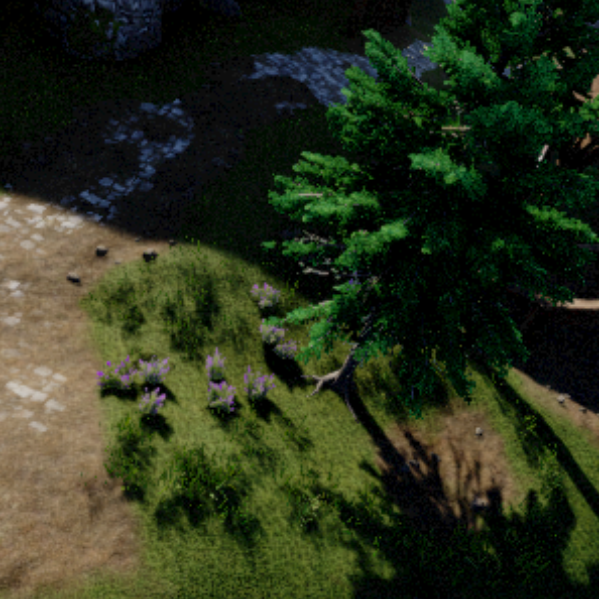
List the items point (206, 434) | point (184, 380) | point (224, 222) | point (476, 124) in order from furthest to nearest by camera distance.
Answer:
point (224, 222), point (184, 380), point (206, 434), point (476, 124)

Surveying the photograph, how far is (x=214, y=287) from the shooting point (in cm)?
1565

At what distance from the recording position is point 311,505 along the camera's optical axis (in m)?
11.6

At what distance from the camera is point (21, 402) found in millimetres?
12624

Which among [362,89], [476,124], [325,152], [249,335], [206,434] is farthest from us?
[325,152]

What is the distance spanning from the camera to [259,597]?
10651mm

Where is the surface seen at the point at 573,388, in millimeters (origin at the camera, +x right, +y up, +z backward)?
(7132, -2289, -15952)

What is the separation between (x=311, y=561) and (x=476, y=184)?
6.90m

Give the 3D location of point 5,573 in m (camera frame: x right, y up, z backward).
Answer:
(-4.13, -3.92, -10.08)

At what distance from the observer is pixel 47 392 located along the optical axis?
1295 cm

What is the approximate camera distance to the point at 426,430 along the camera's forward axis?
14114mm

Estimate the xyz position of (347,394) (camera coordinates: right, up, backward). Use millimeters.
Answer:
(1153, -2075, -14295)

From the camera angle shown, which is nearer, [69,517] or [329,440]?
[69,517]

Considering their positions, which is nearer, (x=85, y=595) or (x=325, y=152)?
(x=85, y=595)

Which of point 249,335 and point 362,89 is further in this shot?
point 249,335

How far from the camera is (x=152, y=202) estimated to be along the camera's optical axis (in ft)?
57.2

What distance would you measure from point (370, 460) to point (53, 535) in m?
5.85

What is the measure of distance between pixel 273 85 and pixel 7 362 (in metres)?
11.7

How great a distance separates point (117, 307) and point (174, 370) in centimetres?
227

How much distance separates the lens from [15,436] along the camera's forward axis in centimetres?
1189

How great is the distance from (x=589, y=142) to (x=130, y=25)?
14815 mm

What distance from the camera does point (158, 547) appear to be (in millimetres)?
10789

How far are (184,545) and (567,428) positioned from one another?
874 centimetres
